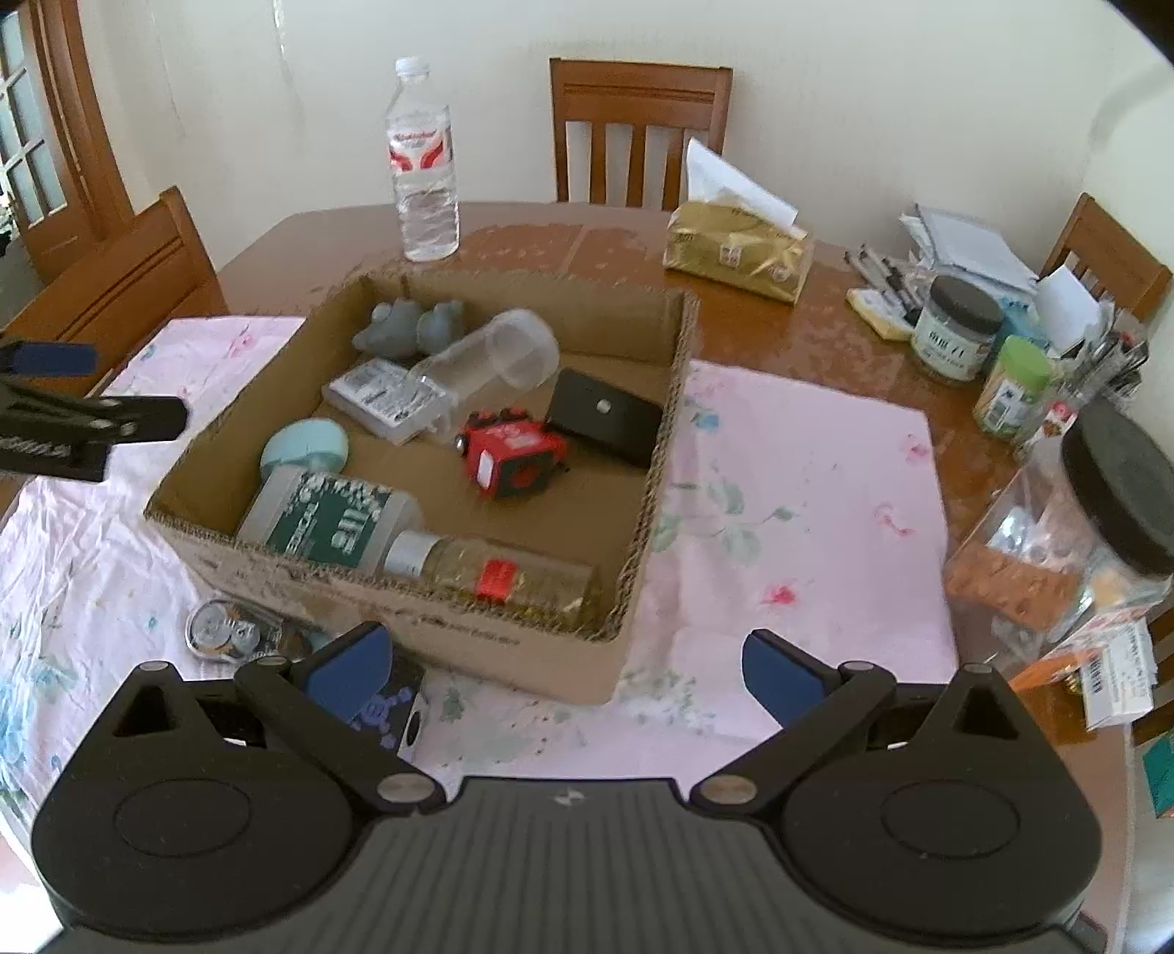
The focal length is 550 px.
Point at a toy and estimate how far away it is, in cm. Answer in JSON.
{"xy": [511, 455], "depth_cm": 26.7}
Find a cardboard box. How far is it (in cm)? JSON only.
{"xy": [629, 336], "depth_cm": 36.4}
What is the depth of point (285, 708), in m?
0.071
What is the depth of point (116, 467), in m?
0.346
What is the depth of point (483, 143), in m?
1.092
